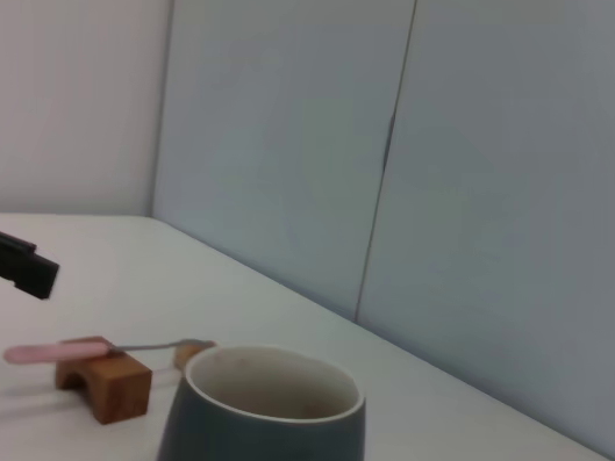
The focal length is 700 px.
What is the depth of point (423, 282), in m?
0.634
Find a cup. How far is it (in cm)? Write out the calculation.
Pixel: (264, 431)
Opposite edges: (166, 426), (364, 426)
Apparent size = 364 - 166 = 198 px
True size: about 8.3 cm
Distance from the camera = focal length * true size / apparent size = 700 * 8.3 / 198 = 29.3 cm
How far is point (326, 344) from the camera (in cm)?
61.5
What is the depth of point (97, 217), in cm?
90.2
